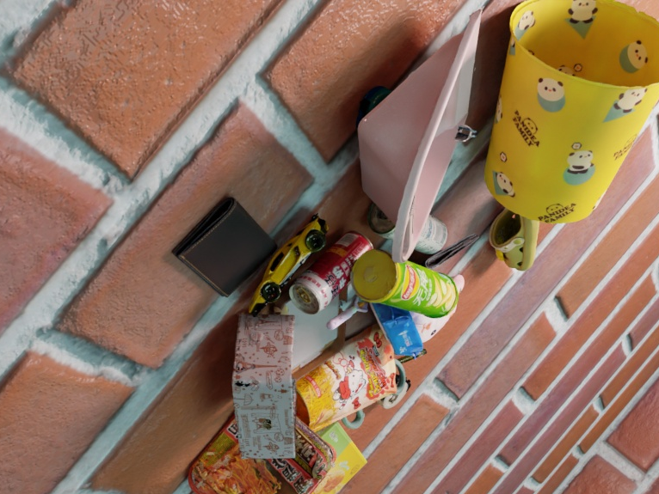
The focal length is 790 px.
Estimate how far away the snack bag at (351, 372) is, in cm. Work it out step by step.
Endpoints: (297, 413), (394, 355)
Actual size ~ 18.2 cm
Size in the image = sqrt((394 - 297)**2 + (413 - 355)**2) = 113 px
Distance = focal length * actual size / size in the image = 790 * 18.2 / 113 = 127.2 cm
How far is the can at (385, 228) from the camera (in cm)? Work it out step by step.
Endpoints: (366, 221), (447, 237)
Actual size ~ 12.0 cm
Size in the image = sqrt((447 - 366)**2 + (237 - 221)**2) = 83 px
Distance = focal length * actual size / size in the image = 790 * 12.0 / 83 = 114.2 cm
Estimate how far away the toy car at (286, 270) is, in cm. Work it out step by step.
Endpoints: (325, 221), (248, 310)
Actual size ~ 15.0 cm
Size in the image = sqrt((325 - 248)**2 + (310 - 221)**2) = 118 px
Distance = focal length * actual size / size in the image = 790 * 15.0 / 118 = 100.4 cm
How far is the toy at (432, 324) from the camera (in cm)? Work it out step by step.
Endpoints: (415, 324), (464, 281)
Actual size ~ 11.5 cm
Size in the image = sqrt((464 - 415)**2 + (324 - 281)**2) = 65 px
Distance = focal length * actual size / size in the image = 790 * 11.5 / 65 = 139.8 cm
